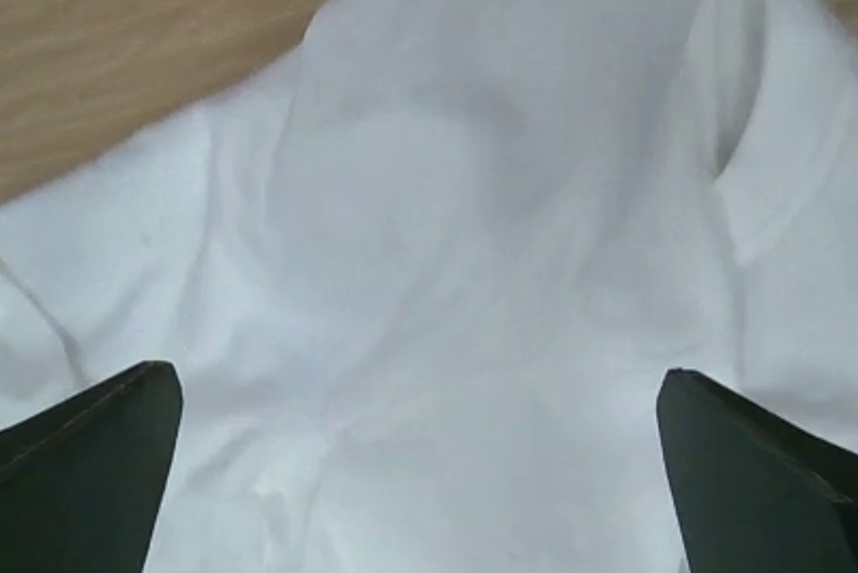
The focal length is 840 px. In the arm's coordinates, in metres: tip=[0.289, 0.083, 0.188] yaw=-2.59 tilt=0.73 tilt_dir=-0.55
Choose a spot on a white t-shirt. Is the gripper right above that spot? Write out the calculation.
White t-shirt: pixel (569, 159)
Spot straight below the gripper: (592, 238)
Offset right in the picture ≈ -0.009 m
Offset up in the picture ≈ 0.027 m
Picture right, in the arm's axes = (cos(yaw), sin(yaw)) = (cos(-2.59), sin(-2.59)) = (-0.852, -0.524)
Picture up, in the arm's axes = (-sin(yaw), cos(yaw)) = (0.524, -0.852)
Move = offset right × picture right + offset up × picture up = -0.009 × (-0.852, -0.524) + 0.027 × (0.524, -0.852) = (0.022, -0.018) m
New position = tip + move = (0.289, 0.083) + (0.022, -0.018) = (0.311, 0.065) m
Distance to move = √(0.022² + (-0.018)²) = 0.028 m
Lined up (within 0.02 m)? 0.028 ≥ 0.02, so no
